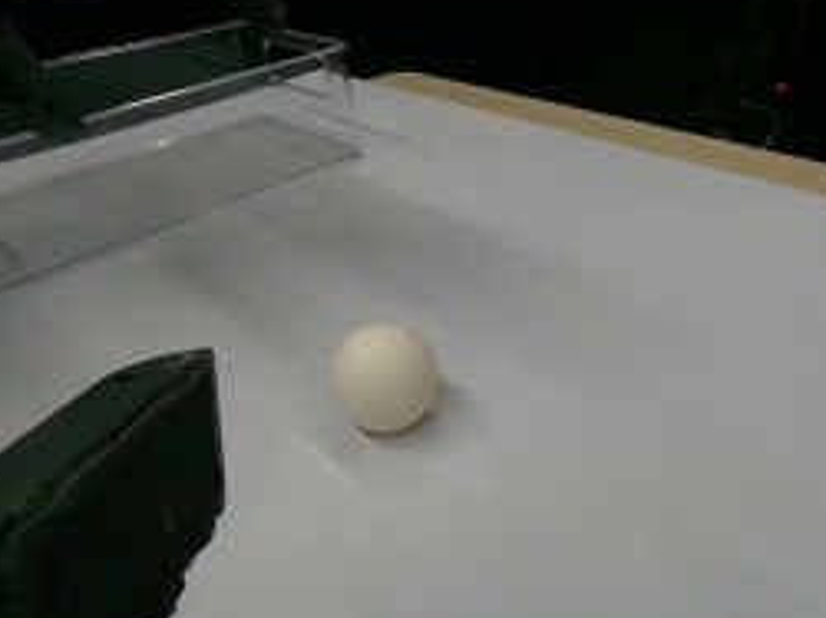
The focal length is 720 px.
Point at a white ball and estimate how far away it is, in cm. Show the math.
Pixel: (384, 358)
Edge pixels: (384, 325), (384, 431)
Span in the image = 431 − 325 = 106 px
True span ≈ 3.7 cm
Depth = focal length × true span / span in the image = 720 × 3.7 / 106 = 25.1 cm
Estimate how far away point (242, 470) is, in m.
0.258
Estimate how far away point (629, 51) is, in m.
1.440
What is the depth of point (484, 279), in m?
0.364
